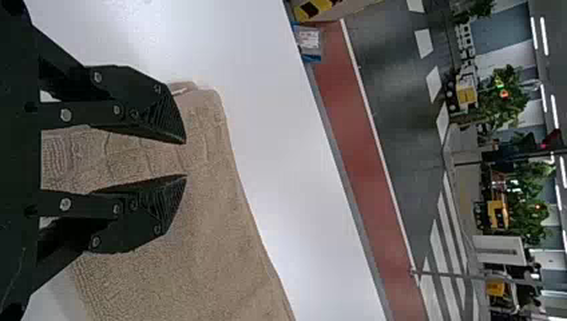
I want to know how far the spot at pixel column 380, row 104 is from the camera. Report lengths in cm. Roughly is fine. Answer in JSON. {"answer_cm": 333}
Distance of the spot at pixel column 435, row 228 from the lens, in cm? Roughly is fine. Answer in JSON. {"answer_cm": 452}
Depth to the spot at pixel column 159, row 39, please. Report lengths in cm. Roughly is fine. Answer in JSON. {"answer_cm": 28}
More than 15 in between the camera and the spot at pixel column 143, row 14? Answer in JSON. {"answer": false}
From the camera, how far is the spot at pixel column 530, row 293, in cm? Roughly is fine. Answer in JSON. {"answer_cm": 825}
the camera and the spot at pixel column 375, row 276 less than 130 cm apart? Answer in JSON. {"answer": false}
